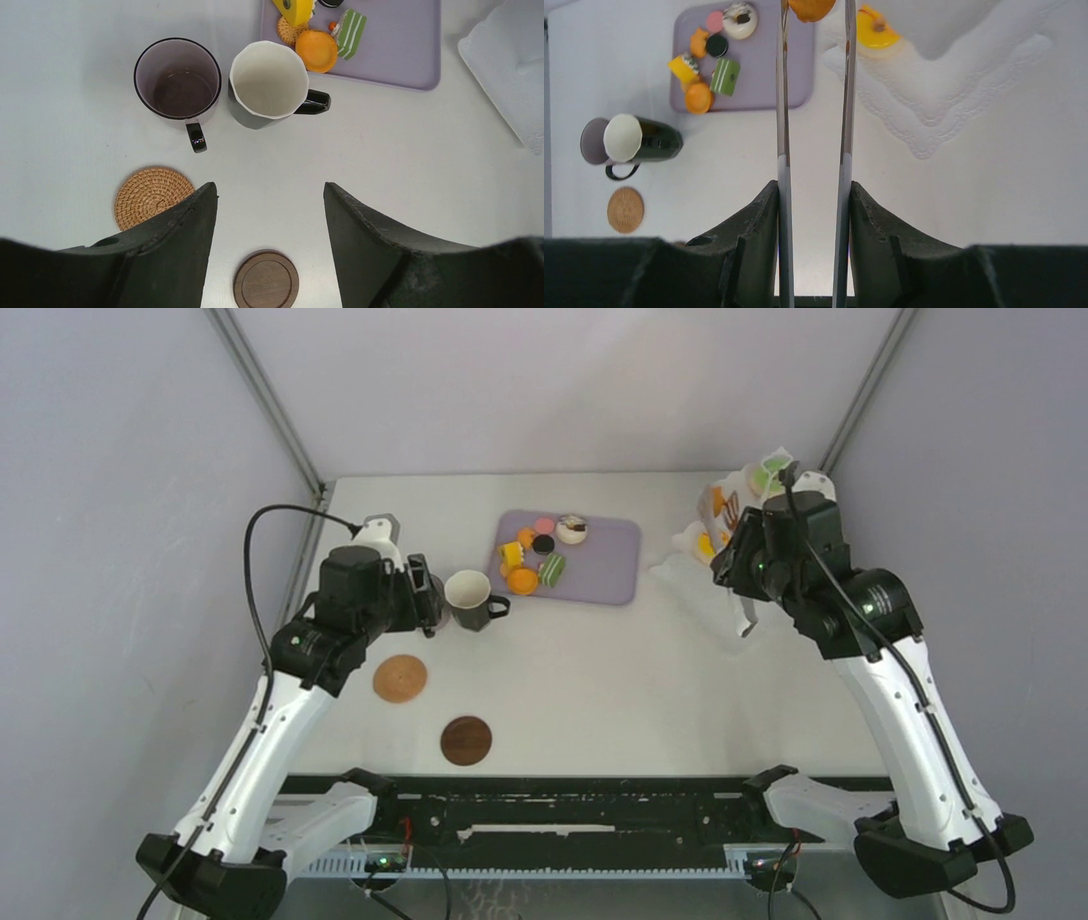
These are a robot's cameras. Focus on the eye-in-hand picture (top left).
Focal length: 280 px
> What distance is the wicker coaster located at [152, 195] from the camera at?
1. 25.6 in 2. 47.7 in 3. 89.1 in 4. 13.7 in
4.
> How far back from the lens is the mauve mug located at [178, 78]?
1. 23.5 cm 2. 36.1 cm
2.
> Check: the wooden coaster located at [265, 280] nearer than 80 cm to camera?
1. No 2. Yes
2.
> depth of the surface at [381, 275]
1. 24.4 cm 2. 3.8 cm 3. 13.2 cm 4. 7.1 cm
4.
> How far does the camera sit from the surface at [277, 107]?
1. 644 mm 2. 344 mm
2.
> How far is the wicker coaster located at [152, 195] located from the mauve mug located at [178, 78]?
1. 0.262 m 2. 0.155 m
2.
